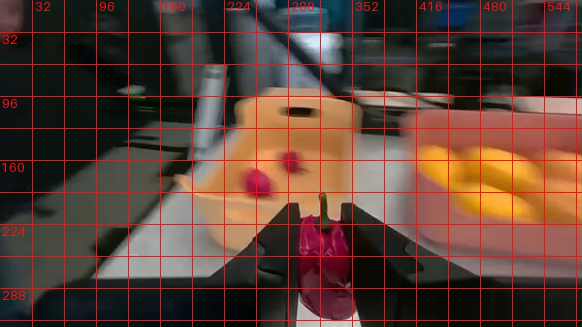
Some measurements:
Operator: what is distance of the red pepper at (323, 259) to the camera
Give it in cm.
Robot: 8.4 centimeters.
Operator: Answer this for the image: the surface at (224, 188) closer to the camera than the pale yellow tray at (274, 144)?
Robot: Yes.
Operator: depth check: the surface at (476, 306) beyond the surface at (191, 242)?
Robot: No.
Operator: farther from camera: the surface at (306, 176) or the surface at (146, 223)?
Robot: The surface at (306, 176).
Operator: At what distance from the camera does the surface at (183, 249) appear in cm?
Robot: 29.0 centimeters.
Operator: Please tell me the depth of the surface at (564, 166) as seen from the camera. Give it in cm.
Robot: 28.4 centimeters.
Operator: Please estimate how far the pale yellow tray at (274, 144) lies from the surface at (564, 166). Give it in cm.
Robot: 31.7 centimeters.
